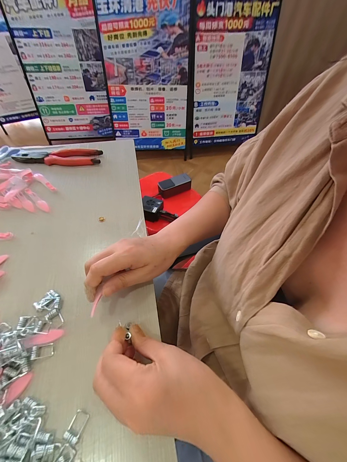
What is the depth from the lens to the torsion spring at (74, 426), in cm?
19.3
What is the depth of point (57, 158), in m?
0.431
